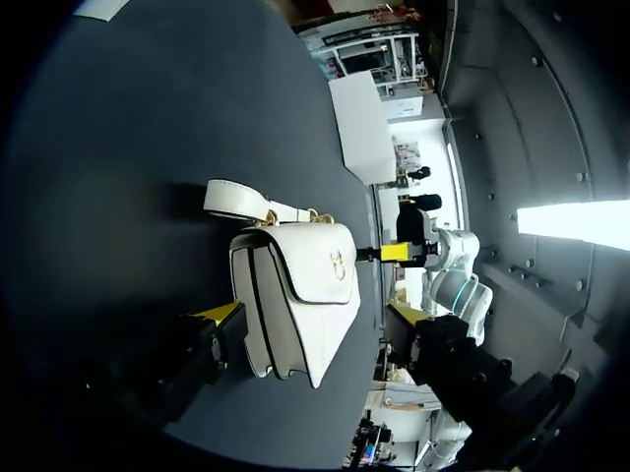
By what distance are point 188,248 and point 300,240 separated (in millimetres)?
90

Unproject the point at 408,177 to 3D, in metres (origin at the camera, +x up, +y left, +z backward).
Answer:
(1.586, -2.590, -5.224)

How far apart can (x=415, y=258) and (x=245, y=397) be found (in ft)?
1.127

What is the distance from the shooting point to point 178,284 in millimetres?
114

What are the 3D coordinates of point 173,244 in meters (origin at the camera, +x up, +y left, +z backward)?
(-0.006, 0.093, -0.115)

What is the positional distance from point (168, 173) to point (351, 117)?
0.579m

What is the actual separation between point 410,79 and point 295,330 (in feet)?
16.220

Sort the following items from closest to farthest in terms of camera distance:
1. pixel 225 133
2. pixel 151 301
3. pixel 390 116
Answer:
pixel 151 301
pixel 225 133
pixel 390 116

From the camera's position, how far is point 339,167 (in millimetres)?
522

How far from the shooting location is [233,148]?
17.6cm

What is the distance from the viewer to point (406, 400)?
141.7 cm

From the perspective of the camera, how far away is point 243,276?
150 millimetres

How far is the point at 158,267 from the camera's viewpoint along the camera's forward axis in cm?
10.2

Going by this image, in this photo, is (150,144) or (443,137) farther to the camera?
(443,137)

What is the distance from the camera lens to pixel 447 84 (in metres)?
3.246

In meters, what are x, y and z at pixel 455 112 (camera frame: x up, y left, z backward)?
(3.179, -3.661, -3.799)

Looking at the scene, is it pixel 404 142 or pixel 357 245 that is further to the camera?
pixel 404 142

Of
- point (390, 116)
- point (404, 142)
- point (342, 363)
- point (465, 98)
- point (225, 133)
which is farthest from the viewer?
point (404, 142)

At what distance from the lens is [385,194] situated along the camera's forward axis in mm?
1681

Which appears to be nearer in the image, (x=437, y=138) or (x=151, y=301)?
(x=151, y=301)

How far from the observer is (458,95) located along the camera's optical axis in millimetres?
3202

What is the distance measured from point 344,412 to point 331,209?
1.699ft

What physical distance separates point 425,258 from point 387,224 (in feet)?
4.647
